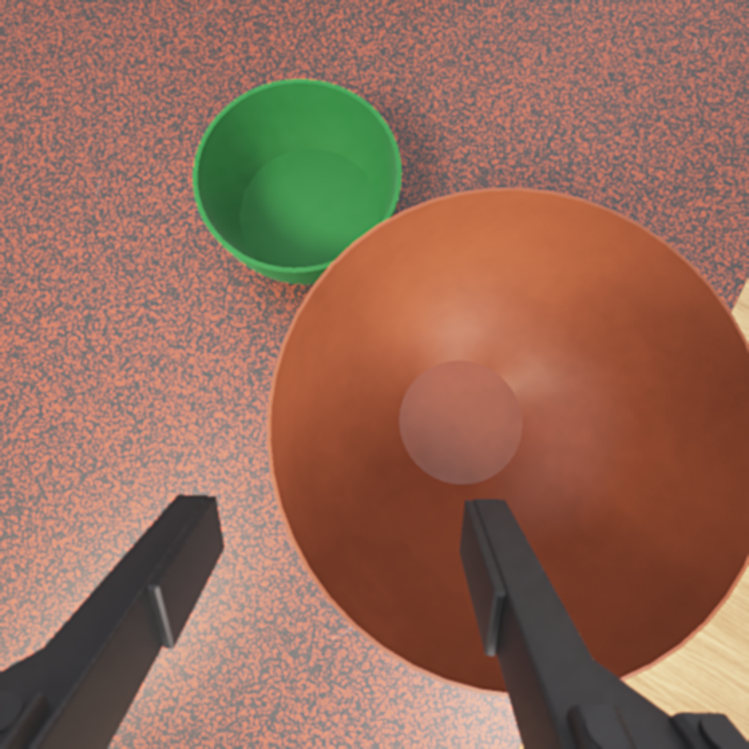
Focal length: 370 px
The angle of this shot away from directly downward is 7 deg.
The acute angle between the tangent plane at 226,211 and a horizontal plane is 71 deg.
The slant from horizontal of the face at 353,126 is 79 deg.
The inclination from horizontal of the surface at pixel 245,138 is 78 deg.
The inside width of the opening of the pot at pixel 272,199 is 5.2 in.
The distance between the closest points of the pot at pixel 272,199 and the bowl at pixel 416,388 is 1.2 in.
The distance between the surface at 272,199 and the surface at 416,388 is 7.4 in.
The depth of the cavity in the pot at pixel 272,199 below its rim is 1.9 in.
